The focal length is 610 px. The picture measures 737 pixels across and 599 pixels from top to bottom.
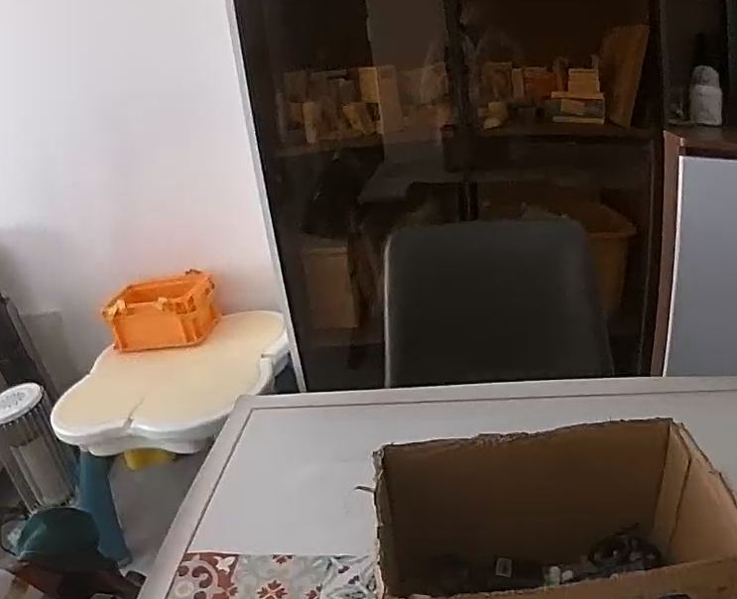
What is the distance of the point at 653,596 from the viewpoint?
0.297m

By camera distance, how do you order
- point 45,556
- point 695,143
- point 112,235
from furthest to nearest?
point 112,235 → point 695,143 → point 45,556

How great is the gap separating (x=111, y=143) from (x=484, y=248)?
3.929ft

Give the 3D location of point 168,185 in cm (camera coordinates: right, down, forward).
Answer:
(-57.5, -34.6, 169.2)

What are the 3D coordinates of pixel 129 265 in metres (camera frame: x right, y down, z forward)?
(-0.737, -0.129, 1.800)

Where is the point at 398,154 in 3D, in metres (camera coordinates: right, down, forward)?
(0.063, -0.323, 1.323)

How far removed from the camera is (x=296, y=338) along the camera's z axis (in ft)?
4.729

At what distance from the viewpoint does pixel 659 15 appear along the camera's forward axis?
103.1cm

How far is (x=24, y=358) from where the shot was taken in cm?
171.3

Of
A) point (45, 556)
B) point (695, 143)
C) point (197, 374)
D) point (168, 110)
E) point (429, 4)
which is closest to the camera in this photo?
point (45, 556)

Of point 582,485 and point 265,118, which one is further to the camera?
point 265,118

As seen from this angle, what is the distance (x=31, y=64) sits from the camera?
1.594 m

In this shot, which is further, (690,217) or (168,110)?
(168,110)

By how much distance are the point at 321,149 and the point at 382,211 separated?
0.218m

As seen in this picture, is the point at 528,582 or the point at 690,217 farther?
the point at 690,217

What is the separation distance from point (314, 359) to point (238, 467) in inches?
31.46

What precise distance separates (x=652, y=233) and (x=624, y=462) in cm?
96.0

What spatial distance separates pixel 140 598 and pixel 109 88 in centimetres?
152.3

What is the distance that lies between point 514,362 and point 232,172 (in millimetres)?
999

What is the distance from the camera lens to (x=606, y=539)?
1.499ft

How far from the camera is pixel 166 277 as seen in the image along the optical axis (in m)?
1.794

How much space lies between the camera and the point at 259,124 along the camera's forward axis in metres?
1.253

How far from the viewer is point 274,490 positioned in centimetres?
64.1
